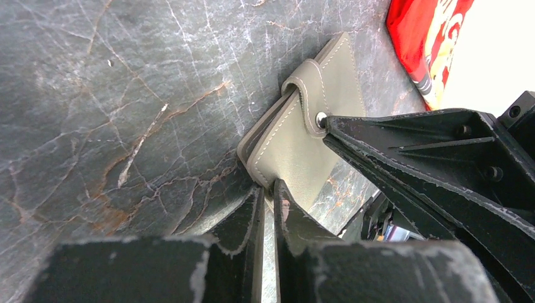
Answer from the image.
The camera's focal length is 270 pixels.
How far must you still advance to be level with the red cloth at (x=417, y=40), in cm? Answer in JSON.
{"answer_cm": 20.2}

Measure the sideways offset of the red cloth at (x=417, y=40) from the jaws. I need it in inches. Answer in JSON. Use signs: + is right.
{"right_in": 6.4}

